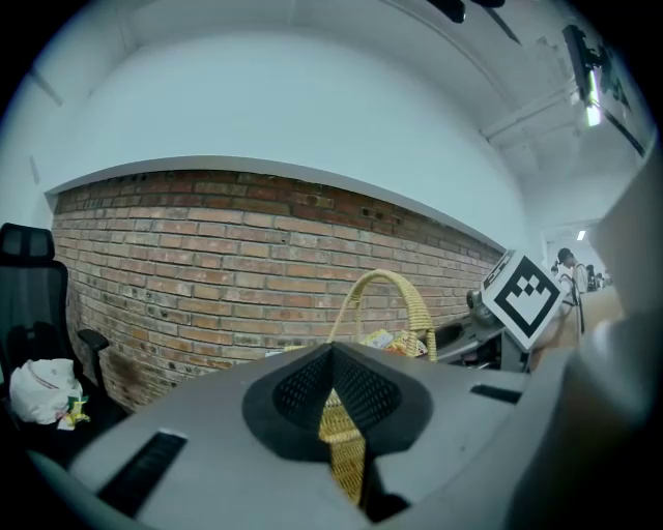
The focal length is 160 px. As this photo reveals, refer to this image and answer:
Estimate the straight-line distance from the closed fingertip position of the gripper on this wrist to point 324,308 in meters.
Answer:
0.532

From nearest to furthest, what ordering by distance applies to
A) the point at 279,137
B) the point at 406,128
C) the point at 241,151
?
the point at 241,151
the point at 279,137
the point at 406,128

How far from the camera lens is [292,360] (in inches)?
3.16

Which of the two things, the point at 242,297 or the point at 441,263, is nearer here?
the point at 242,297

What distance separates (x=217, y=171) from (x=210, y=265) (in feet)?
1.282

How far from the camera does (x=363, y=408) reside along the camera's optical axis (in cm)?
7.0

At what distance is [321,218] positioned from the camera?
631 mm

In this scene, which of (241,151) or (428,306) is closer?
(241,151)

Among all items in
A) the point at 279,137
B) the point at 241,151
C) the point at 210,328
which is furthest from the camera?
the point at 210,328

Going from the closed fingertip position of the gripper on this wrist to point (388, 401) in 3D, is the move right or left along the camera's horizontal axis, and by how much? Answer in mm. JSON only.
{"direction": "right", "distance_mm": 18}

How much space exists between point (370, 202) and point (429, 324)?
68.7 centimetres

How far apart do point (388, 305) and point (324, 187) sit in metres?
0.619

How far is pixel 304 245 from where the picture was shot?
609 mm

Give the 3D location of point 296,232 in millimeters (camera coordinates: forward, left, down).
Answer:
(602, 132, -134)

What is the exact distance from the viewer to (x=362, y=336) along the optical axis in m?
0.672

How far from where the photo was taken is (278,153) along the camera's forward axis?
443 mm

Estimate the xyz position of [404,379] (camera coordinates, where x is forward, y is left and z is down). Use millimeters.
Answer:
(56, -32, 50)

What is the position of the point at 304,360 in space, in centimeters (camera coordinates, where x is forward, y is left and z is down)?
(8.2, 1.5, 5.5)

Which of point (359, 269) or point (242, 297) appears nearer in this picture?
point (242, 297)

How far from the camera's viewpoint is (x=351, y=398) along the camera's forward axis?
81 millimetres

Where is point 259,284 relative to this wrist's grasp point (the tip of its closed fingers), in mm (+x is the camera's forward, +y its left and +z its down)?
(447, 274, 14)

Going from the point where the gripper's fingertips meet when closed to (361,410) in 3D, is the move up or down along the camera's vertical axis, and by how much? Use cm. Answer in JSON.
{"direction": "down", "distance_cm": 3.1}

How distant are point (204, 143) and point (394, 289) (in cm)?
98.5

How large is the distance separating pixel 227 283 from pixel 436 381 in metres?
0.639

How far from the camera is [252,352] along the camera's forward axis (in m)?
0.538

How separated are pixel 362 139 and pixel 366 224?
369 millimetres

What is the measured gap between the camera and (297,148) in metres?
0.462
